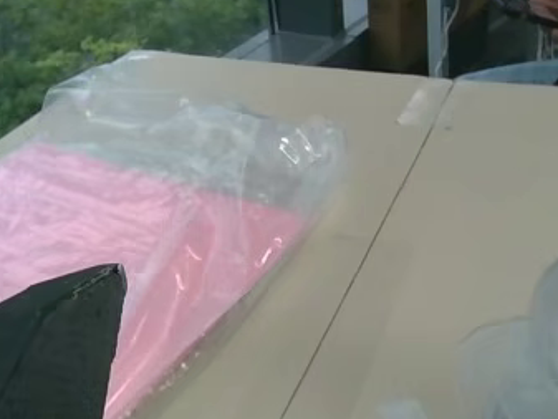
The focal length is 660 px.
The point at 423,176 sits 47 centimeters from the camera.
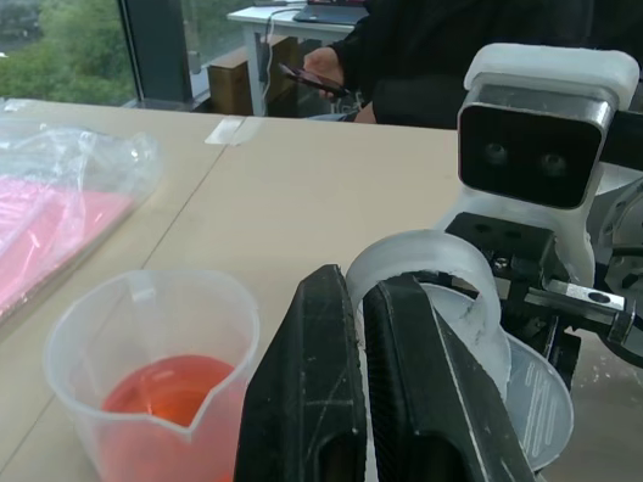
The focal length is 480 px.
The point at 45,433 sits 27 centimeters from the camera.
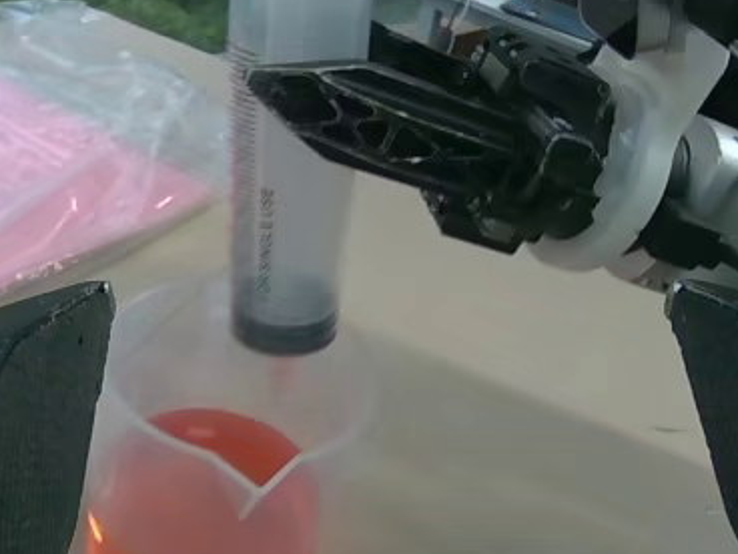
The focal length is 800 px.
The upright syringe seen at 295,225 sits 24 centimeters from the camera.
